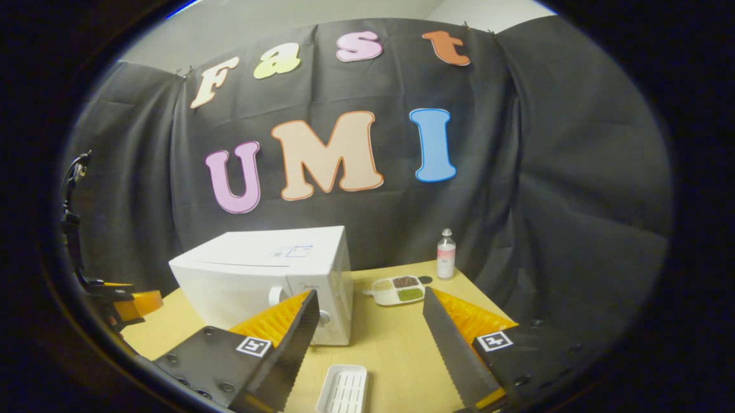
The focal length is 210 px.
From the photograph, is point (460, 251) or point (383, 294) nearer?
point (383, 294)

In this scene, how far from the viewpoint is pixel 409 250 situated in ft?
2.495

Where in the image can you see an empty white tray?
(342,390)

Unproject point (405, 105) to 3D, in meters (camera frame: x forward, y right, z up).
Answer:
(0.637, 0.135, 0.406)

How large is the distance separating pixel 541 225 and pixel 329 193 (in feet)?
2.798

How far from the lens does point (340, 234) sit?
0.514 meters

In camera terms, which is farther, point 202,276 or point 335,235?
point 335,235

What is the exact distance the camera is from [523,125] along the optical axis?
62.3 centimetres

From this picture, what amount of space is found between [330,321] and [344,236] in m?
0.271

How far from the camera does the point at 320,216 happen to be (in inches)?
28.37

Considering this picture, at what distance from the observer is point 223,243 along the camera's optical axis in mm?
469

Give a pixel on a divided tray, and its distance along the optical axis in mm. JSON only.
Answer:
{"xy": [399, 290], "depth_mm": 579}

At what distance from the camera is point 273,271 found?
0.312m

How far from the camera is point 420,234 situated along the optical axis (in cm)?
74.9

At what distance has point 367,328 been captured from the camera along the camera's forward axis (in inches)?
17.03

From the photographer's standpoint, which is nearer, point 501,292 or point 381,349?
point 381,349

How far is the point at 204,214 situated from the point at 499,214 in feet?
4.226

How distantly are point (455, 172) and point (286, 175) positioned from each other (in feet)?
2.013

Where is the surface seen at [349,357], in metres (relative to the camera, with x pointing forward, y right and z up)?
(0.331, -0.039, -0.374)
